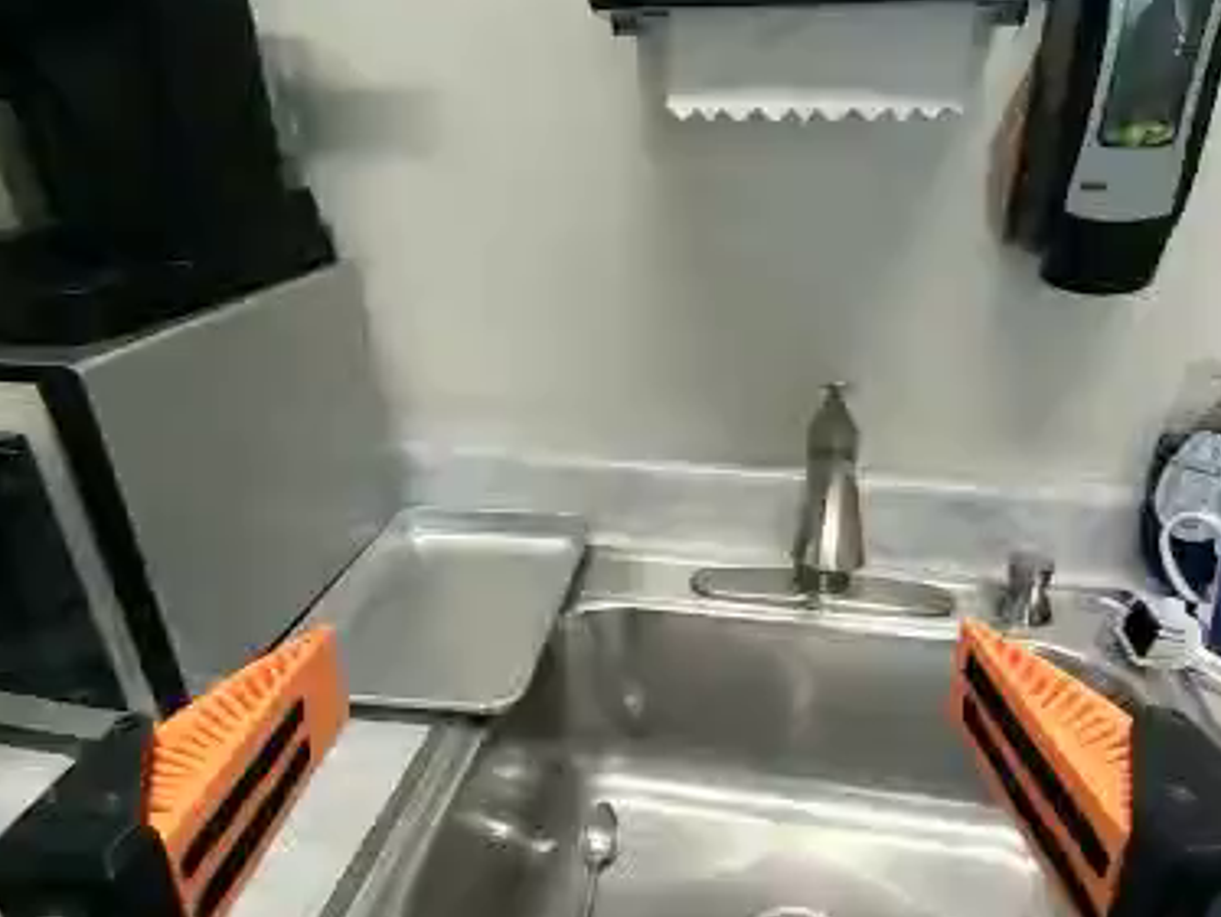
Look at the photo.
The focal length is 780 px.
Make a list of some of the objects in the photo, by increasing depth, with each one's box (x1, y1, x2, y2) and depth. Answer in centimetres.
- silver faucet: [790, 382, 865, 594], 52.6 cm
- metal baking tray: [304, 509, 584, 715], 76.1 cm

